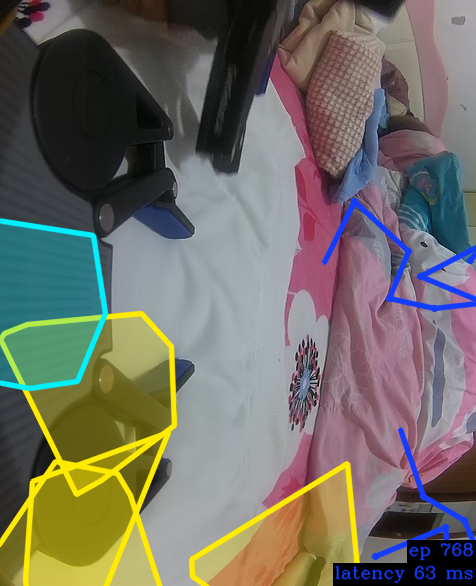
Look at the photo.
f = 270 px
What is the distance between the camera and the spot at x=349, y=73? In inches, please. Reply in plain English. The scene depth at the spot at x=349, y=73 is 13.3 inches.
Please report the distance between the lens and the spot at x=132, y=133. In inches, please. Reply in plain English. Relative to the camera, the spot at x=132, y=133 sits at a depth of 2.4 inches.
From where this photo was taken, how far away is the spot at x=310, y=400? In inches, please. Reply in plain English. The camera is separated from the spot at x=310, y=400 by 15.5 inches.
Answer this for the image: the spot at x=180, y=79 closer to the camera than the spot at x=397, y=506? yes
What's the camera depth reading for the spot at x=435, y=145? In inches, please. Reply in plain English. The scene depth at the spot at x=435, y=145 is 30.3 inches.
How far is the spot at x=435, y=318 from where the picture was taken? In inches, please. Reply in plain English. The camera is separated from the spot at x=435, y=318 by 23.3 inches.
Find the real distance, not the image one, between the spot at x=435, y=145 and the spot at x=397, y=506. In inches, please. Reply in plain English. The estimated distance from the spot at x=397, y=506 to the spot at x=435, y=145 is 119.0 inches.
